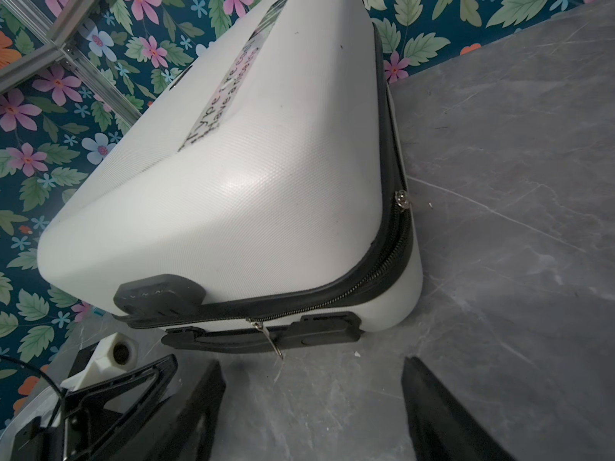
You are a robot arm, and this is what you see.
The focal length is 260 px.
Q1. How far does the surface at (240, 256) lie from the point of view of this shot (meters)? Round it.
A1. It's 0.14 m away.

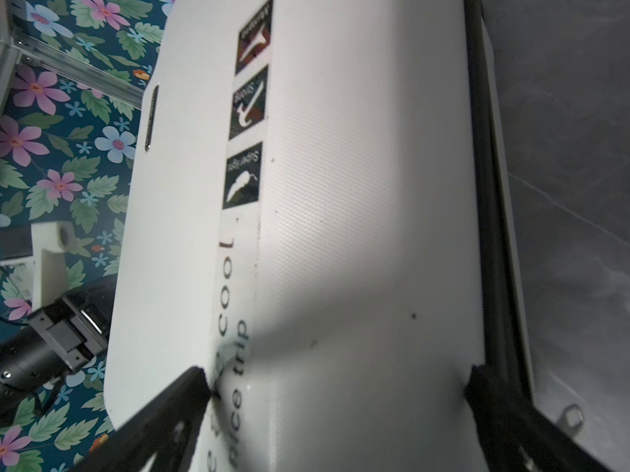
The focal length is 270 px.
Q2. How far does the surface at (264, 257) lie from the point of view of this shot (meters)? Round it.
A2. It's 0.09 m away.

